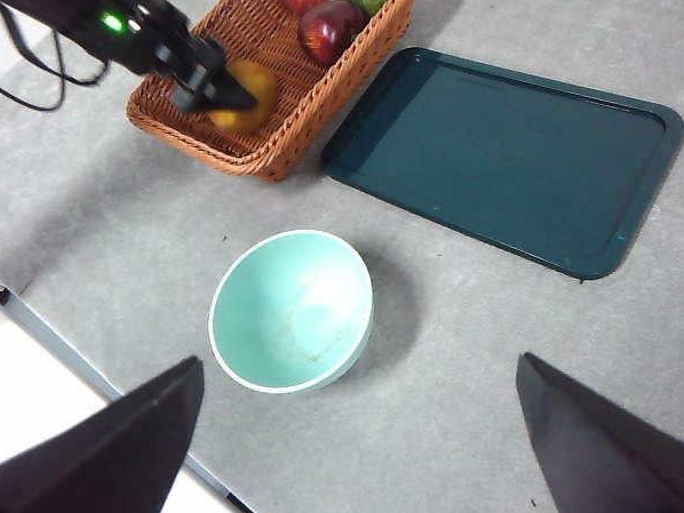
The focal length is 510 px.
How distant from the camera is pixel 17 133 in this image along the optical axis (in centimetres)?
65.0

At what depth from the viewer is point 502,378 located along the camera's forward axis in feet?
1.138

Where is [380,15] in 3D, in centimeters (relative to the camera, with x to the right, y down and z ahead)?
(3.4, -21.6, 45.9)

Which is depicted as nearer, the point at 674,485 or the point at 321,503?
the point at 674,485

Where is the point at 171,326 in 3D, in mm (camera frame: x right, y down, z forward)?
(-146, 60, 449)

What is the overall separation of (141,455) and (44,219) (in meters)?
0.546

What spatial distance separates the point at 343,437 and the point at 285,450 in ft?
0.143

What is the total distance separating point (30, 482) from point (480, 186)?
386 mm

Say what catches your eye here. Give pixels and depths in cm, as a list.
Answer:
- dark rectangular tray (507, 157): 42.1 cm
- bowl (293, 307): 41.5 cm
- yellow-brown fruit (256, 80): 49.1 cm
- dark red fruit (332, 26): 46.9 cm

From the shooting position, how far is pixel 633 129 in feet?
1.305

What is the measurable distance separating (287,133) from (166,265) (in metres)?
0.169

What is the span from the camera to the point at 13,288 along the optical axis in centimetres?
52.4

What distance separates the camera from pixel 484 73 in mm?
466

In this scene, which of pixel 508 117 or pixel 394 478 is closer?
pixel 394 478

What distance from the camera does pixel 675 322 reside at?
1.083ft

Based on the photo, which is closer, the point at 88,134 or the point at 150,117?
the point at 150,117

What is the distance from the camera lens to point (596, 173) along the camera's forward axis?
1.281 ft

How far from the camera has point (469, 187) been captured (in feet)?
1.373
